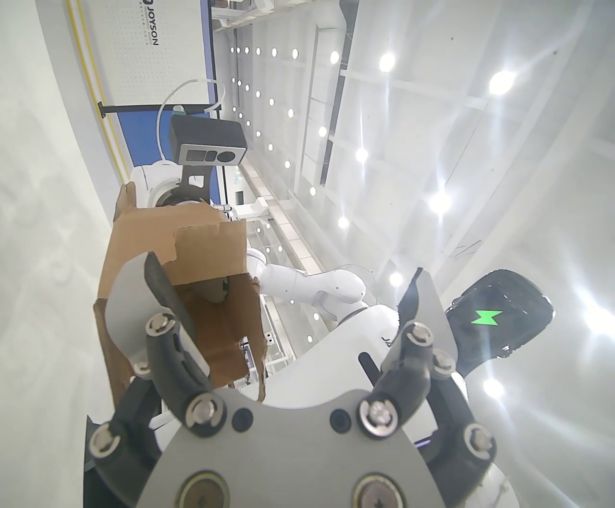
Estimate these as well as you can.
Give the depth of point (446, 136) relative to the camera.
3616 millimeters
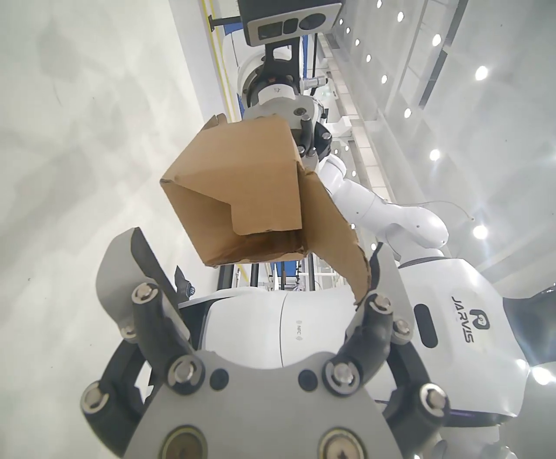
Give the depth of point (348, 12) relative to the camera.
5897 millimeters
